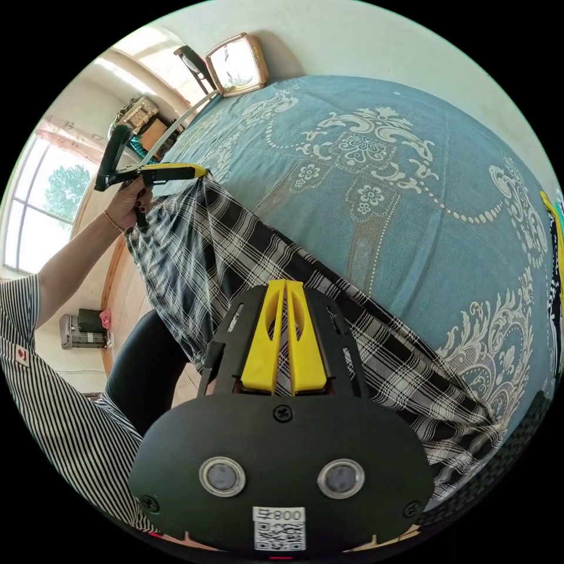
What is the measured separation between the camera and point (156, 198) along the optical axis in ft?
1.36

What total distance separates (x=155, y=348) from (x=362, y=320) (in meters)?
0.41

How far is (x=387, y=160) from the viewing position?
0.660 feet

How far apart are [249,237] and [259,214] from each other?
1.96 inches

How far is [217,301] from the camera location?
0.846 ft

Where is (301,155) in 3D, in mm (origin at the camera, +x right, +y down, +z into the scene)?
(34, -259, 264)

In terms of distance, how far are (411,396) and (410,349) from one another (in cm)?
6.1

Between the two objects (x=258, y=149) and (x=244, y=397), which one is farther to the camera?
(x=258, y=149)

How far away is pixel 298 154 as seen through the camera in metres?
0.27

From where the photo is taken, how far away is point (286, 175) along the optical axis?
266 mm

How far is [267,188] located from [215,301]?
22.3 cm

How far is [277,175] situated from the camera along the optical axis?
27.4cm

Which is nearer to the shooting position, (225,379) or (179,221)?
(225,379)

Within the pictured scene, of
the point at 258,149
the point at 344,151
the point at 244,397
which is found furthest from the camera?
the point at 258,149

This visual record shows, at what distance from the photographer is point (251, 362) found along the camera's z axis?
65 mm

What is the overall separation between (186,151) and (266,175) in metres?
0.57

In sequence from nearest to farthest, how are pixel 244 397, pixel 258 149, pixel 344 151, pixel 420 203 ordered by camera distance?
pixel 244 397 < pixel 420 203 < pixel 344 151 < pixel 258 149

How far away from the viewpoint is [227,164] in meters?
0.35

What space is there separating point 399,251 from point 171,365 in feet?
1.62

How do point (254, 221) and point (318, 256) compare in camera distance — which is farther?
point (254, 221)

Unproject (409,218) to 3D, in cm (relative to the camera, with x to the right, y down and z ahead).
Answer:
(17.5, -9.6, 18.0)

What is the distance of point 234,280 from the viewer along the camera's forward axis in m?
0.25

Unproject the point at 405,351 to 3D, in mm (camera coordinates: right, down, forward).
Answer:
(141, 75, 154)
